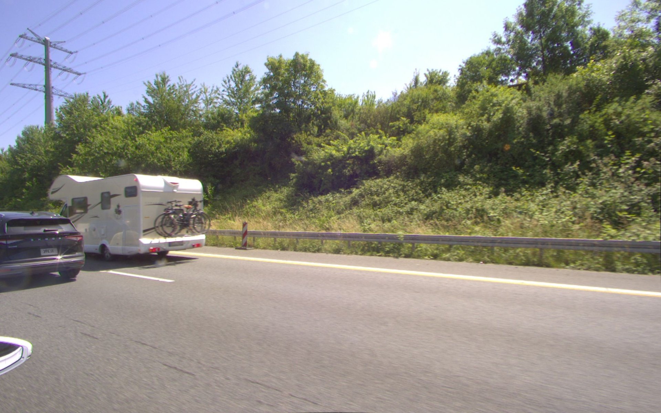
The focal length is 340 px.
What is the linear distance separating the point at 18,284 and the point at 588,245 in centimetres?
1442

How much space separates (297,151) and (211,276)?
17.0 m

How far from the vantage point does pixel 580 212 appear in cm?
1165

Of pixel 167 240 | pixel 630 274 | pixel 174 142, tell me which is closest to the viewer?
pixel 630 274

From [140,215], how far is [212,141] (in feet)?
60.1

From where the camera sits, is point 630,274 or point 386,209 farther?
point 386,209

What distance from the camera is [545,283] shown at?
24.7 feet

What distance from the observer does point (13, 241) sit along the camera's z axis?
22.7 ft

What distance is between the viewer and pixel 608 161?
1280cm

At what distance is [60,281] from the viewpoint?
790 centimetres

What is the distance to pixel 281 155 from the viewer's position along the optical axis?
25.9 m

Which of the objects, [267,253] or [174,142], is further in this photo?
[174,142]

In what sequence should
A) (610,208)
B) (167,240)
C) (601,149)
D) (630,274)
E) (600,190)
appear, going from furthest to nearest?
(601,149), (600,190), (610,208), (167,240), (630,274)

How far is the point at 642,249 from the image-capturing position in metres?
8.96

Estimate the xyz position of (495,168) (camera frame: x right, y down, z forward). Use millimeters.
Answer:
(7657, -1969, 15751)

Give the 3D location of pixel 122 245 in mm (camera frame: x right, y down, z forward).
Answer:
(-6696, 996, 10846)

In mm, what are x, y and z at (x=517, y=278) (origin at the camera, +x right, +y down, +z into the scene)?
(4355, 1490, 7904)

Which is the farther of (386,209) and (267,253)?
(386,209)

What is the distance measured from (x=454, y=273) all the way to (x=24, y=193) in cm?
6344

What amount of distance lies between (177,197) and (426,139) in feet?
42.7

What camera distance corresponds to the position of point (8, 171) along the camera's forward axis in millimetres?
60677

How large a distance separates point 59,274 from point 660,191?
1797 centimetres

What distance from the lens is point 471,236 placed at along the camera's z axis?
484 inches
